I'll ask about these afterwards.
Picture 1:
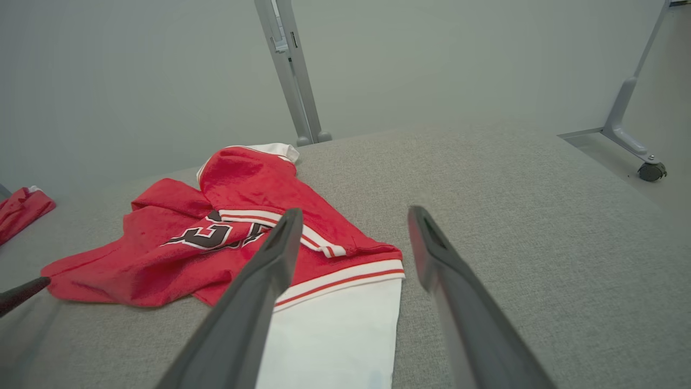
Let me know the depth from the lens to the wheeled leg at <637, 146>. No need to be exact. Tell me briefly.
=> I'd estimate 0.80 m.
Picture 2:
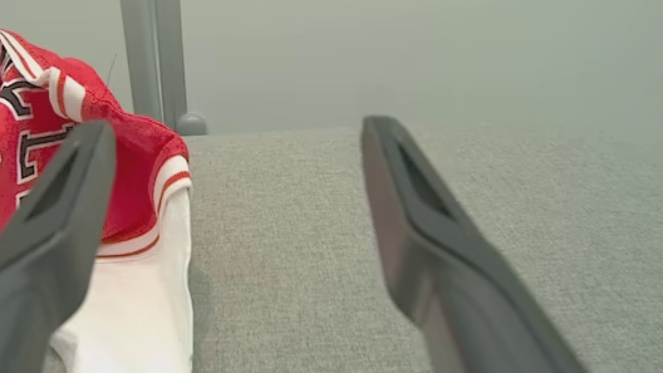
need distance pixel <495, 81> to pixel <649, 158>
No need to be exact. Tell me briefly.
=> Around 0.39 m.
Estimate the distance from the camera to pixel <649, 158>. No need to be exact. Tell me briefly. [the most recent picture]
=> I'd estimate 0.53 m.
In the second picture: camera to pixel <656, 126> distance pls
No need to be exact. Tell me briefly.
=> 1.00 m, roughly.
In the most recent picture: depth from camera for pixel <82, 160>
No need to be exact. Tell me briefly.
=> It's 0.09 m away.
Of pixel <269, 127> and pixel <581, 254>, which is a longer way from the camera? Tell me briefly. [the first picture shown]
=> The more distant is pixel <269, 127>.
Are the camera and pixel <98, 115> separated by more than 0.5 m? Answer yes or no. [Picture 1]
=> Yes.
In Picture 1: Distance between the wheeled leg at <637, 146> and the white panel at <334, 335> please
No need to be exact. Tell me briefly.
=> Looks like 1.15 m.
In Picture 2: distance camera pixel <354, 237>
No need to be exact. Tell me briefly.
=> 0.38 m, roughly.
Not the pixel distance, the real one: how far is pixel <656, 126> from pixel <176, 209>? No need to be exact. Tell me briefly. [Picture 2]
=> About 0.90 m, straight-line.
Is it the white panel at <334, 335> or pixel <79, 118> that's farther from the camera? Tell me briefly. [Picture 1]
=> Pixel <79, 118>, it's more distant.
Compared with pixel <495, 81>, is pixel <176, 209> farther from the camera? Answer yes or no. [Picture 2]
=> No.
